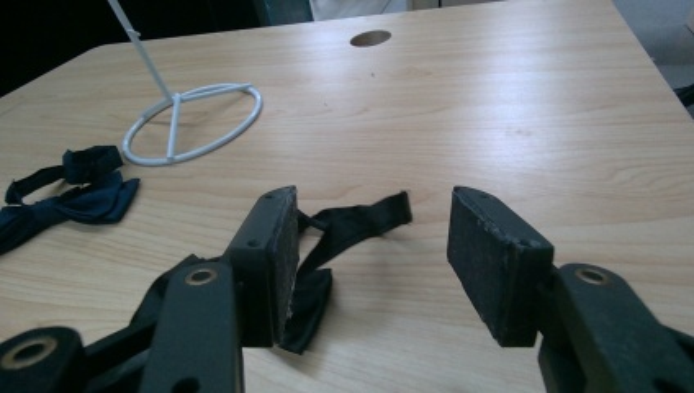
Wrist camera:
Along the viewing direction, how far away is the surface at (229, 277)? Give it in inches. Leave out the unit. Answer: 2.6
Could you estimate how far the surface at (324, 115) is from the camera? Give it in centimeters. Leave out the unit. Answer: 30.7
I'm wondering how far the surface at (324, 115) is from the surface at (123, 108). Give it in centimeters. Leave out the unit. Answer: 25.9
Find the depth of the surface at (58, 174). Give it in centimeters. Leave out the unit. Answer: 30.1
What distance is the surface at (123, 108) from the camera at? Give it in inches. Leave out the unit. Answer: 16.0
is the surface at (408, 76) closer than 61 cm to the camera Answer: Yes
